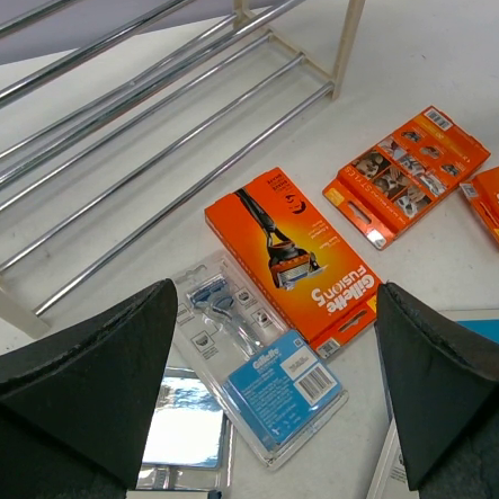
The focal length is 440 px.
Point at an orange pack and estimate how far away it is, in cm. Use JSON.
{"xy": [296, 258], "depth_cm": 44.9}
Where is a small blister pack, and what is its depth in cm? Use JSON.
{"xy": [274, 388], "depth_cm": 37.9}
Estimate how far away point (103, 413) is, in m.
0.09
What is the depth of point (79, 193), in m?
0.48
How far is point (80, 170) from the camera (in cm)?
49.5
